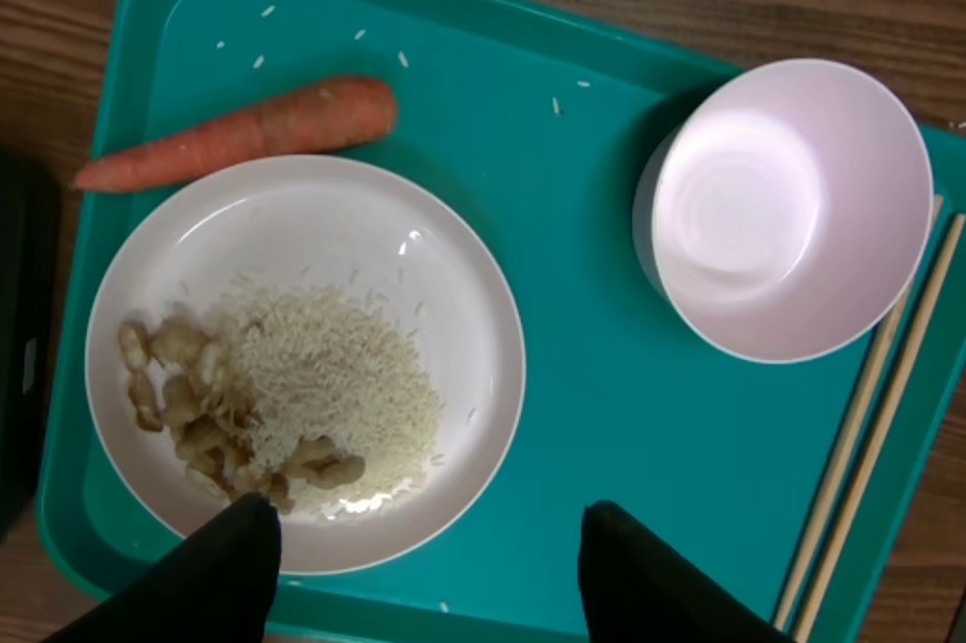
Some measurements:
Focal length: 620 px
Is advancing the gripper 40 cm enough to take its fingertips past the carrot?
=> Yes.
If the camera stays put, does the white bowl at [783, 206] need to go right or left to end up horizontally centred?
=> left
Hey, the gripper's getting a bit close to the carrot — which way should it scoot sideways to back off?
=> right
